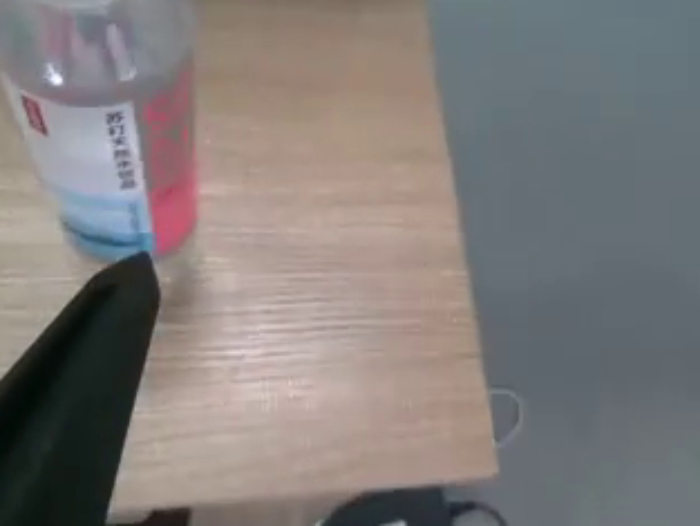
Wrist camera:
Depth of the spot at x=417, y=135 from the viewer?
43.1 cm, roughly.
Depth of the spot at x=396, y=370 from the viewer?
37.8 cm, roughly.
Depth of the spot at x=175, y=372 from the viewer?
35.3 cm, roughly.
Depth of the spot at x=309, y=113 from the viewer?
42.0 cm, roughly.
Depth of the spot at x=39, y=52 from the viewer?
19.6 cm, roughly.
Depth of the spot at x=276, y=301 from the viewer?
37.7 cm, roughly.
